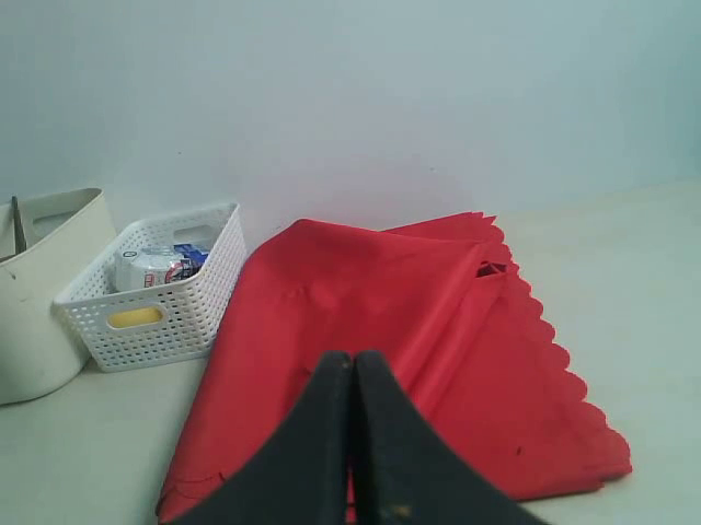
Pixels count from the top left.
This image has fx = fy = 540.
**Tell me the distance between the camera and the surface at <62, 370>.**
54.0 centimeters.

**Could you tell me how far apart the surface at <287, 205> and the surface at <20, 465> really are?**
38.9 centimeters.

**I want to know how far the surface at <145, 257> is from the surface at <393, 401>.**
55.0 centimeters.

